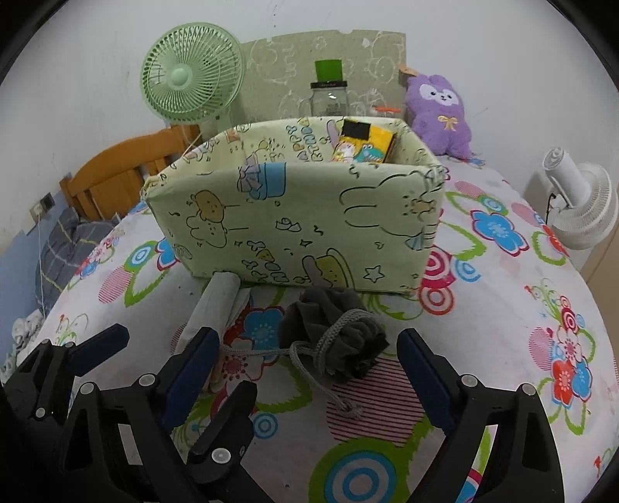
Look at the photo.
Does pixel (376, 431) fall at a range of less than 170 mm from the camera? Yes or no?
yes
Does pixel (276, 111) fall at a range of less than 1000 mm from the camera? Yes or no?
yes
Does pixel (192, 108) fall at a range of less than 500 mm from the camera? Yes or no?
yes
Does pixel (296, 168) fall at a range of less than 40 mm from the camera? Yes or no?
no
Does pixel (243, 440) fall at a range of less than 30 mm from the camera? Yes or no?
no
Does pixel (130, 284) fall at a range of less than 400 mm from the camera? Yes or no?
yes
